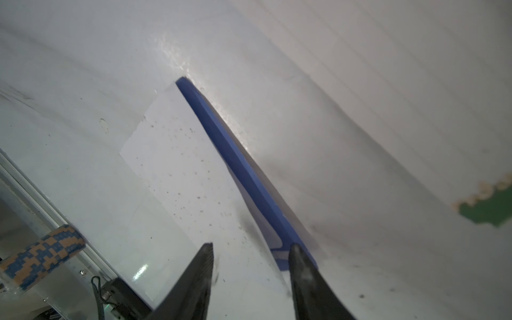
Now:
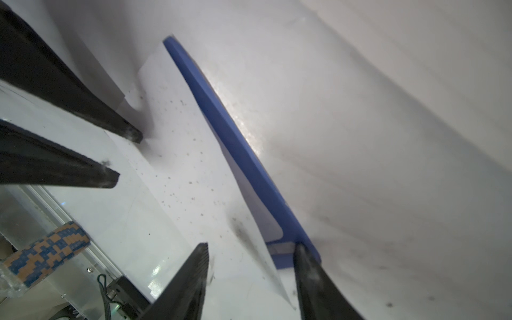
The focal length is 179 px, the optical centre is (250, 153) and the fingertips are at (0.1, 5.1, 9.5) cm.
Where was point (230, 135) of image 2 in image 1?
[234, 157]
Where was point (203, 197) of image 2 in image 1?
[210, 209]
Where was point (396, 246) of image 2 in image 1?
[366, 249]
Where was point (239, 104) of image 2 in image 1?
[244, 133]
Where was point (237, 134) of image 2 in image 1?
[239, 157]
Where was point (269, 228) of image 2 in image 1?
[270, 238]
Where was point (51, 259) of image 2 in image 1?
[47, 262]
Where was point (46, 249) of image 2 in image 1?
[42, 252]
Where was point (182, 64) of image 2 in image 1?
[193, 99]
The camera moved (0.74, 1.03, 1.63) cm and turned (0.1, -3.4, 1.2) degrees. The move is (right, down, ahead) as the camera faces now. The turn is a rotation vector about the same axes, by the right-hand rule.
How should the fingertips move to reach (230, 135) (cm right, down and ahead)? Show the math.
Same point in image 1: (234, 157)
Lens distortion: small, but non-square pixels can throw off triangulation
Estimated depth ~ 8.6 cm
Right of the camera = (x - centre x) * depth / focal length = (230 - 250) * 8.6 / 179 = -1.0 cm
Down from the camera = (y - centre y) * depth / focal length = (135 - 153) * 8.6 / 179 = -0.9 cm
Offset = (right, down, depth) - fingertips = (-1.0, -0.9, 8.6) - (0.1, 5.1, 9.5) = (-1.1, -6.0, -0.9) cm
Would the fingertips close on that exact spot? no
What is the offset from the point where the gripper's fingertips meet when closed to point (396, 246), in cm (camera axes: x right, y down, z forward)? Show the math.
Same point in image 1: (366, 249)
Lens distortion: small
With the camera's turn undone = (366, 249) rotated by (-0.1, 3.4, -1.2) degrees = (384, 251)
Shift in x = 384 - 396 = -12 px
Pixels from centre = 384 - 250 = 134 px
Depth = (focal length * move right - pixels from centre * move ahead) / shift = (179 * 0.74 - 134 * 1.63) / (-12) = (132.46 - 218.42) / (-12) = -85.96 / (-12) = 7.2 cm
Right of the camera ~ 5.9 cm
Down from the camera ~ 3.5 cm
Offset = (right, down, depth) - fingertips = (5.9, 3.5, 7.2) - (0.1, 5.1, 9.5) = (5.8, -1.6, -2.3) cm
Would the fingertips close on that exact spot? no
